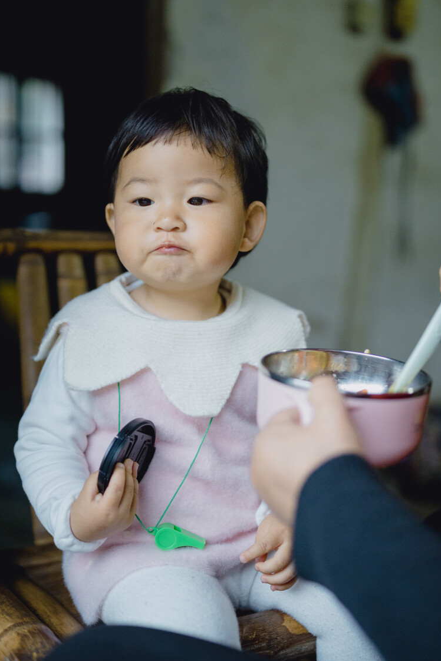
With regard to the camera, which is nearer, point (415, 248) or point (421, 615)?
point (421, 615)

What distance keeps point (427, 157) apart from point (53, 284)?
1.60 meters

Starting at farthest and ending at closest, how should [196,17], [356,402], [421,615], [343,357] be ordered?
[196,17], [343,357], [356,402], [421,615]

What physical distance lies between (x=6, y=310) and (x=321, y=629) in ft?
12.9

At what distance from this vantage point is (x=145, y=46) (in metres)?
1.98

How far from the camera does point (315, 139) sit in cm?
242

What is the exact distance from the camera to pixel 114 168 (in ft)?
2.95

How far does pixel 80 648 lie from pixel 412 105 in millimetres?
2581

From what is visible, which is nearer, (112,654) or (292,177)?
(112,654)

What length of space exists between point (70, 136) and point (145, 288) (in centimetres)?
298

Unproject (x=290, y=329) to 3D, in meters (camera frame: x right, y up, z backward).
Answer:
(0.10, 0.00, -0.98)

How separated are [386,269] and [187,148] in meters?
2.05

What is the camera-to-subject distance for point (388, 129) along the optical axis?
263cm

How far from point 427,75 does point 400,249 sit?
2.32 ft

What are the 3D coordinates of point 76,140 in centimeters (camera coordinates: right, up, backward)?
(-75, 99, -353)

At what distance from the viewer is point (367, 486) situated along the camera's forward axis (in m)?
0.45

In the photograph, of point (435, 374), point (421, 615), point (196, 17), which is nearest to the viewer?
point (421, 615)

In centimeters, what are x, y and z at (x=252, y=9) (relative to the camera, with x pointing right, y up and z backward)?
(10, 103, -216)

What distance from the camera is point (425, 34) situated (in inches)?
105

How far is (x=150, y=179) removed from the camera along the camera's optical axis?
83 centimetres

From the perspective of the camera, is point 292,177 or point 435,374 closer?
point 292,177

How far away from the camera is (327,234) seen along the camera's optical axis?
8.30 feet

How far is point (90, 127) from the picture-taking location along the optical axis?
3.26 meters
